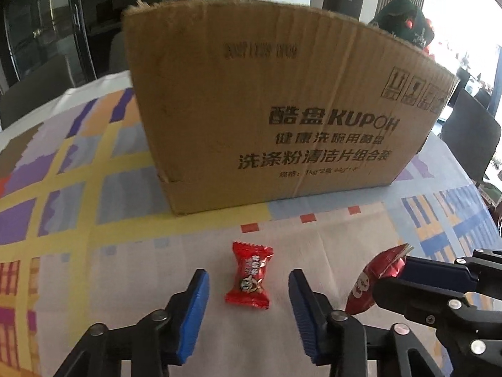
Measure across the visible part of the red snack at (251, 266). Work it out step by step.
Physical span ≈ 4.1 cm
Edge pixels: (246, 305), (255, 245)
Apparent span = √((255 − 246)² + (305 − 245)²) = 61 px
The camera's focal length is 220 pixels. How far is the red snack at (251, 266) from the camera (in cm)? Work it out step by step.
Distance = focal length × physical span ÷ apparent span = 220 × 4.1 ÷ 61 = 14.8 cm
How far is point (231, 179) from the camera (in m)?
0.15
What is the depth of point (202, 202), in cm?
16.3
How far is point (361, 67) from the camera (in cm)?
8.4
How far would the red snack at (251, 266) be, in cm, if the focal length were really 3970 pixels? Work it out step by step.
Distance = focal length × physical span ÷ apparent span = 3970 × 4.1 ÷ 61 = 266.8 cm
